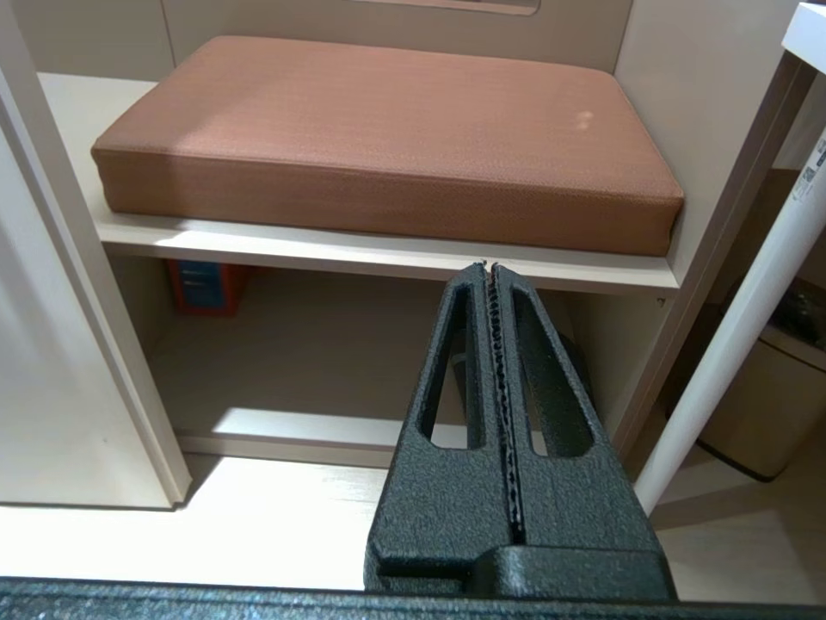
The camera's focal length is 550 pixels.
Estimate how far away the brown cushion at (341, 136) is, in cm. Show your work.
Actual size ≈ 67.4 cm
Edge pixels: (119, 119), (664, 163)
Apparent size = √((664 - 119)² + (163 - 119)²) = 547 px
Distance = focal length × actual size / apparent size = 550 × 67.4 / 547 = 67.8 cm
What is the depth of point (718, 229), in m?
0.591
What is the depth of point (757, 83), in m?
0.512
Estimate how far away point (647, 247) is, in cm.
67.8
